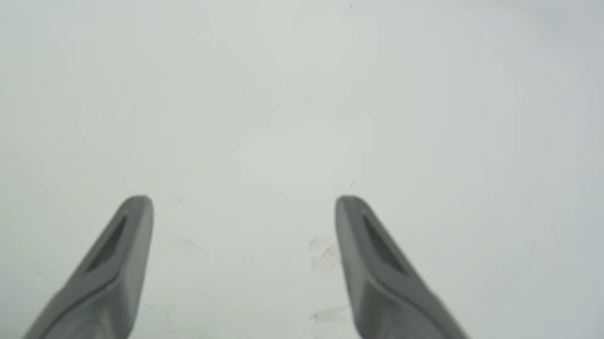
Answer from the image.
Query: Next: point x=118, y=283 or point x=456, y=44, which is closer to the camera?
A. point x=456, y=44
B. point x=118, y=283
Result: B. point x=118, y=283
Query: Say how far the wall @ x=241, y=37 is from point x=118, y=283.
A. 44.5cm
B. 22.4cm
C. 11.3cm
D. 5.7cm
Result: A. 44.5cm
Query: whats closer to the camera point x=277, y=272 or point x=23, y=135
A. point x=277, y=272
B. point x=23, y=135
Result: B. point x=23, y=135
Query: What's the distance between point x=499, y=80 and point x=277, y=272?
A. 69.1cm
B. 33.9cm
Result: B. 33.9cm
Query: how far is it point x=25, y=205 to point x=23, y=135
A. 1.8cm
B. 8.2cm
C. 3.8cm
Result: B. 8.2cm
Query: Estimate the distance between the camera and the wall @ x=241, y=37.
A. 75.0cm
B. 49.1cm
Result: B. 49.1cm
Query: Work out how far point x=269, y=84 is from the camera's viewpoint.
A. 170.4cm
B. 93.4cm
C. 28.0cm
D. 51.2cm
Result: D. 51.2cm
